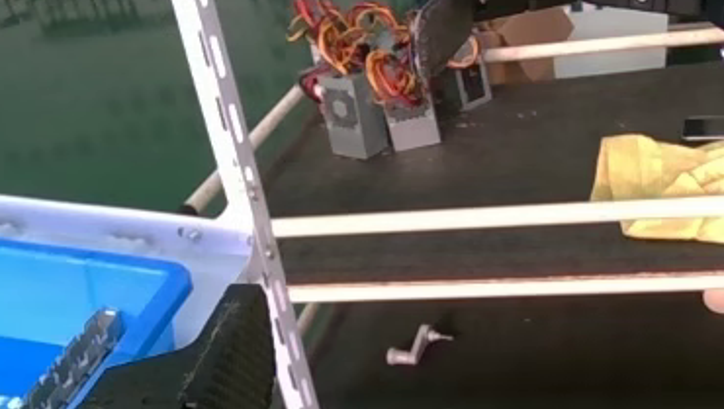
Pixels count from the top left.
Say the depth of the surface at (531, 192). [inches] 50.1 inches
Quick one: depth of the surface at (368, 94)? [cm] 150.6 centimetres
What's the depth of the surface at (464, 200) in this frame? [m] 1.294 metres
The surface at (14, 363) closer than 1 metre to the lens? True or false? true
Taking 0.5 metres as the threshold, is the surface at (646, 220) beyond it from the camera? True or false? true
